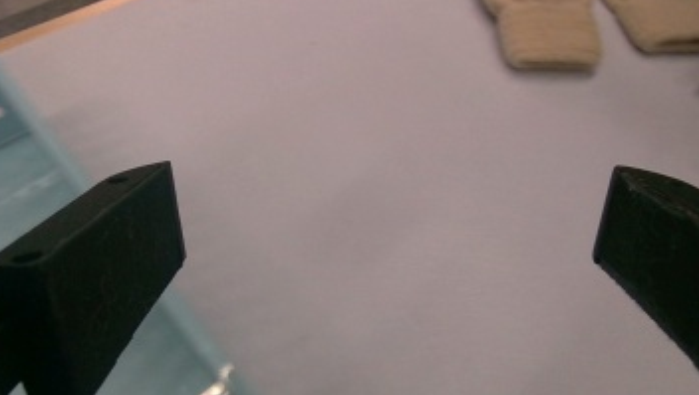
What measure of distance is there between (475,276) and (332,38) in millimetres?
208

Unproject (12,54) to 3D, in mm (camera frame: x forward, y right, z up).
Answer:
(308, -238, 101)

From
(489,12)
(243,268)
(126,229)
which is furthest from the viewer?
(489,12)

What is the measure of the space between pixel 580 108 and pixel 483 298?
16.7 cm

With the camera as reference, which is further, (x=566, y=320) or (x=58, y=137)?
(x=58, y=137)

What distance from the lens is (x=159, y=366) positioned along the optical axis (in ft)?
0.692

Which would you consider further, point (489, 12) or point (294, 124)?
point (489, 12)

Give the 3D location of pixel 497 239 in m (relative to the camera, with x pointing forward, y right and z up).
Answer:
(0.252, 0.088, -0.025)

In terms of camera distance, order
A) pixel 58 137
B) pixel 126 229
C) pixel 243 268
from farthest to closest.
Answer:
pixel 58 137, pixel 243 268, pixel 126 229

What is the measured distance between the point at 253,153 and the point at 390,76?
11.6 centimetres

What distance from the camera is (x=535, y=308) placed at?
0.763ft

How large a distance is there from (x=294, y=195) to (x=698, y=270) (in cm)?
21.9

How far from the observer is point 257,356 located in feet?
0.710

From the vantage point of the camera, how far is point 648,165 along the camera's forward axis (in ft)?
0.922

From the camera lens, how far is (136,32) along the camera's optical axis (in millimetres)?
326

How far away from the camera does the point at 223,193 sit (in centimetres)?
26.0

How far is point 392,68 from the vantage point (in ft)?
1.045

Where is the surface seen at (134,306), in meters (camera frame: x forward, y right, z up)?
(0.072, -0.035, -0.018)

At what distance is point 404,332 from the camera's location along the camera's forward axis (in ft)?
0.736

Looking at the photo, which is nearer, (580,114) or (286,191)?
(286,191)

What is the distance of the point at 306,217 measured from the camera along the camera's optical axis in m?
0.255

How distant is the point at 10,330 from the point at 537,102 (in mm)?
318

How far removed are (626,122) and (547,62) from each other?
7.0 cm
